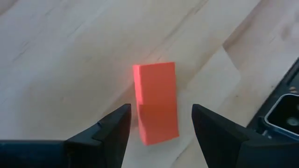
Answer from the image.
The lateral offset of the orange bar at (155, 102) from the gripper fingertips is 0.6 centimeters to the left.
